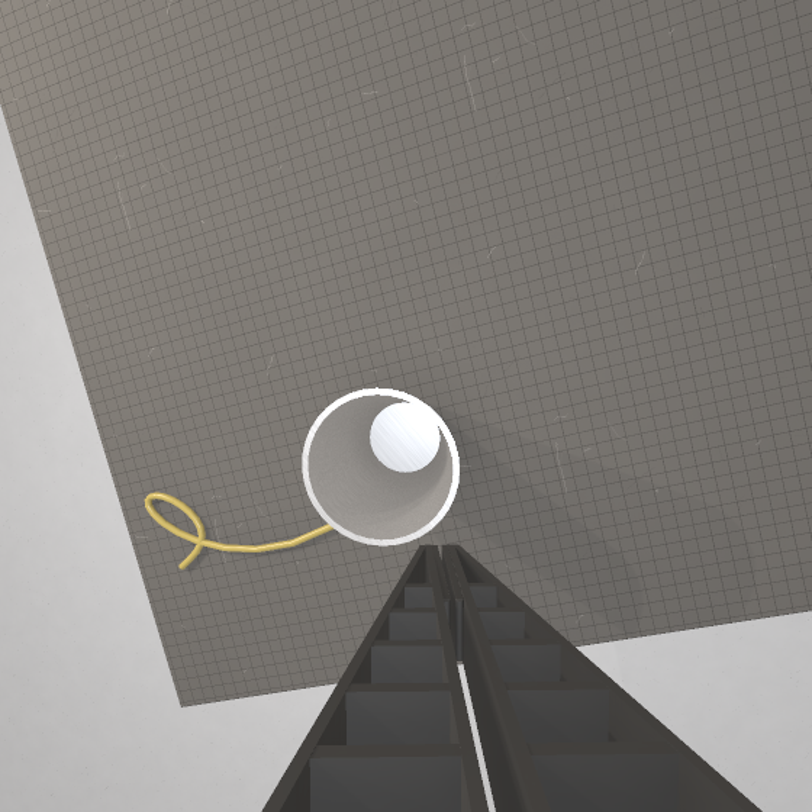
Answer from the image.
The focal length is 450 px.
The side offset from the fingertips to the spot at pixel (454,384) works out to 25 mm right.
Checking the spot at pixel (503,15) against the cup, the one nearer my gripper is the cup.
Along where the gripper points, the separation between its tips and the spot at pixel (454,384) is 166 mm.
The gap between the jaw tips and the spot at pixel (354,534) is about 92 mm.
